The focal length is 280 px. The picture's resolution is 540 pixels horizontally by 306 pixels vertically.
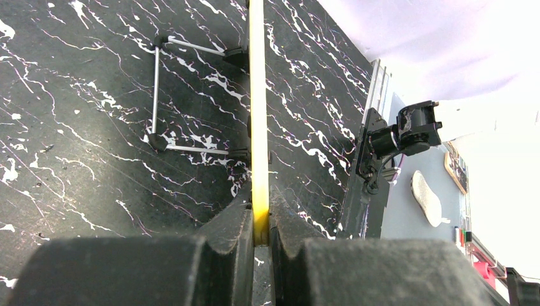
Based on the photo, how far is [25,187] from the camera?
9.64 inches

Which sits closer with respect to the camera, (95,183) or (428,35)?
(95,183)

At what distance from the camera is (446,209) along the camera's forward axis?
795 mm

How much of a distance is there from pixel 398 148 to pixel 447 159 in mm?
473

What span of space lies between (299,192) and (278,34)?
0.996 feet

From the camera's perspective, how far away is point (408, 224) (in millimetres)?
641

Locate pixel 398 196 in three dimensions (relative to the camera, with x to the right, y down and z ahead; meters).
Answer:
(0.313, 0.094, 0.643)

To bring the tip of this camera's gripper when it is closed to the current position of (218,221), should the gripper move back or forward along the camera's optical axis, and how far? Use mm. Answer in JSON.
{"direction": "back", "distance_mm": 60}

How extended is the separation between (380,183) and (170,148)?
46.3 cm

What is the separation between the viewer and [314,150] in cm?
50.1

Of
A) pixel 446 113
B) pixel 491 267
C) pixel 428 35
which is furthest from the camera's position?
pixel 491 267

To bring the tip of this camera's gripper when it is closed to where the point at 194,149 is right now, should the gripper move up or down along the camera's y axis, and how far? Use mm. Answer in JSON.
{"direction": "up", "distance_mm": 26}

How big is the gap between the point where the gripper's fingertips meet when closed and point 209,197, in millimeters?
216

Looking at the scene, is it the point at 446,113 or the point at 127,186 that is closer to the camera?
the point at 127,186

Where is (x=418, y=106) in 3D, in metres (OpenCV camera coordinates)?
(0.292, -0.094, 0.521)

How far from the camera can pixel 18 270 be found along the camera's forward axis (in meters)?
0.23

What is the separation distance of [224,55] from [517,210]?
1094 millimetres

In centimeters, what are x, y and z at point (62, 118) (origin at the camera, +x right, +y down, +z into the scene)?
(-20.5, -3.8, 27.6)

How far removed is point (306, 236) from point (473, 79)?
86.8cm

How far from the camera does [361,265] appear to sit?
0.101 feet

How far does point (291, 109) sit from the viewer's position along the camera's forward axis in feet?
1.61

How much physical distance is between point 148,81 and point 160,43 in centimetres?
6.3

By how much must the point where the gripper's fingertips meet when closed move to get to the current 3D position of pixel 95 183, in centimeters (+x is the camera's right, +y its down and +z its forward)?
(-17.1, 1.1, 12.9)

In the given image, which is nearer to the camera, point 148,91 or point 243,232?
point 243,232

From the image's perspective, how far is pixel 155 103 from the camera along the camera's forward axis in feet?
1.10

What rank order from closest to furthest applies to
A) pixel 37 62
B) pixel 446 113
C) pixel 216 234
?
pixel 216 234, pixel 37 62, pixel 446 113

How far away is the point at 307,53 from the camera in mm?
567
